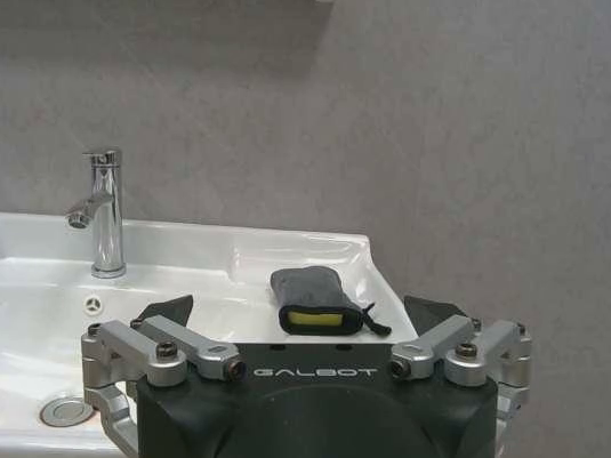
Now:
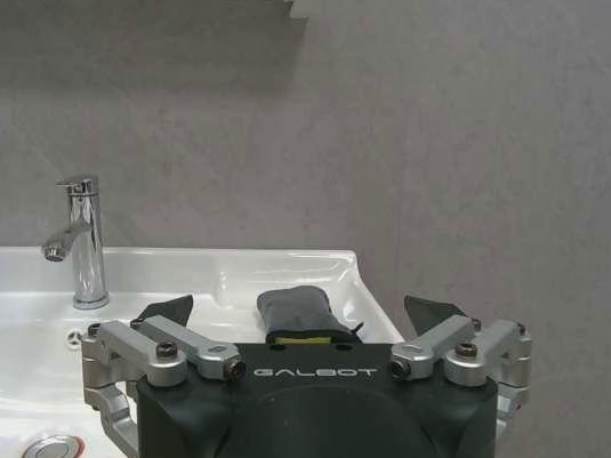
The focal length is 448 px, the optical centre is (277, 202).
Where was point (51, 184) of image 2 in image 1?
[76, 154]
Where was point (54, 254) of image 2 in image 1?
[77, 220]
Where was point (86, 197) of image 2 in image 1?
[109, 168]
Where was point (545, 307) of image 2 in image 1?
[554, 302]
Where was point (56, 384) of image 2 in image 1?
[73, 346]
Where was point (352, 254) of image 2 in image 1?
[365, 238]
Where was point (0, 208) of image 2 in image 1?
[24, 176]
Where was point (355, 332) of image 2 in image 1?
[366, 312]
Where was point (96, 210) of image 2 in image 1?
[118, 182]
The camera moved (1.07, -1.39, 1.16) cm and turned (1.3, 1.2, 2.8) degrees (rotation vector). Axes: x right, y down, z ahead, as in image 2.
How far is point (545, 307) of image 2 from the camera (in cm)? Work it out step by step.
Match in image 1: (554, 302)
Lens distortion: small
Corrected for the turn = (554, 302) rotated by (-1.3, -1.2, -2.8) degrees = (547, 298)
Parallax in y = 298 - 307 = -9 px, too small to triangulate
Depth by eye ~ 77.5 cm
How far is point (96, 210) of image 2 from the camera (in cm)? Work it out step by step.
Match in image 1: (118, 182)
Lens distortion: small
Corrected for the turn = (118, 182) rotated by (-1.3, -1.2, -2.8) degrees = (107, 200)
Parallax in x = 107 - 96 = 11 px
Pixels from centre = 107 - 277 = -170 px
Depth = (focal length * move right - pixels from centre * move ahead) / parallax = (448 * 1.07 - (-170) * 1.16) / 11 = (479.36 - (-197.2)) / 11 = 676.56 / 11 = 61.5 cm
